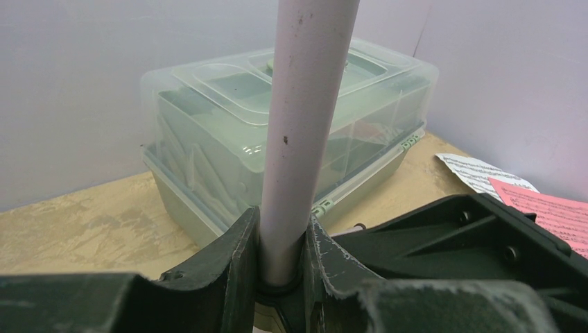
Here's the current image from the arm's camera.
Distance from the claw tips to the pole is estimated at 0.099 m.
